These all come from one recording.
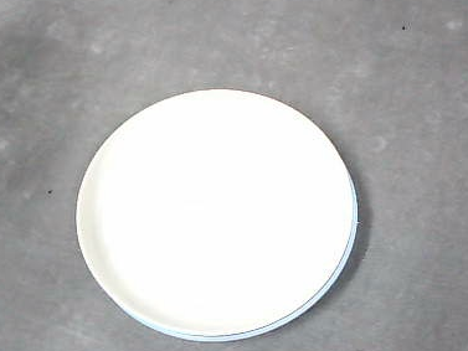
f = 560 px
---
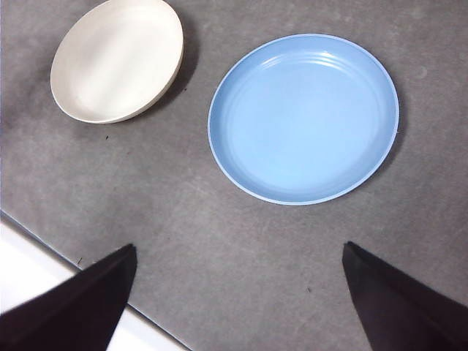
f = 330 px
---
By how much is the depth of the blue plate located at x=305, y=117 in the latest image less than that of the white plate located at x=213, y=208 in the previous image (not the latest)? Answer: 7.1 centimeters
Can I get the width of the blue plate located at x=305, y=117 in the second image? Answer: about 20.0 centimeters
